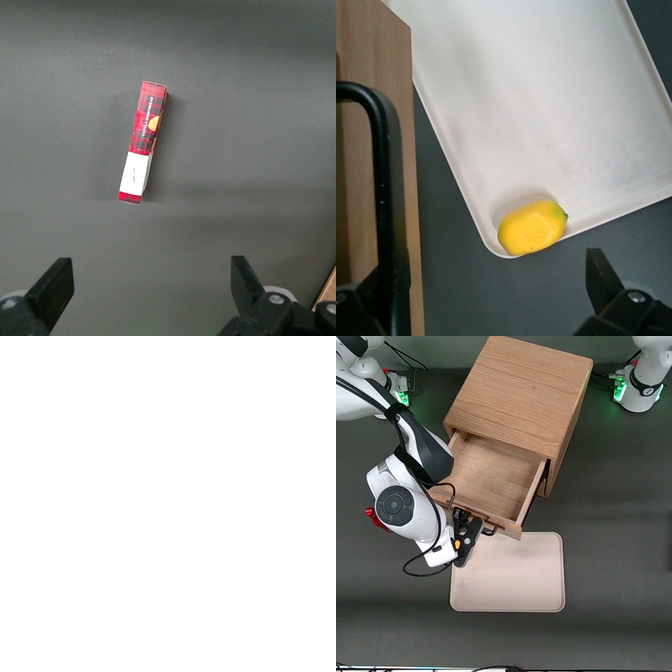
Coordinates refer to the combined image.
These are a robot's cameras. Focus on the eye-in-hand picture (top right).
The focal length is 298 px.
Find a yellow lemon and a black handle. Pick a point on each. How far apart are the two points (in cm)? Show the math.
Yellow lemon: at (532, 227), depth ≈ 32.6 cm
Black handle: at (380, 189), depth ≈ 10.8 cm
Offset in the image plane ≈ 9.8 cm
Depth offset = 32.6 - 10.8 = 21.8 cm
Total distance = sqrt(offset in the image plane^2 + depth offset^2) = sqrt(9.8^2 + 21.8^2) = 23.9 cm
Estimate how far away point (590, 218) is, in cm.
36.1
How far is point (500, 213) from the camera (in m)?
0.372
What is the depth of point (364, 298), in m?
0.103
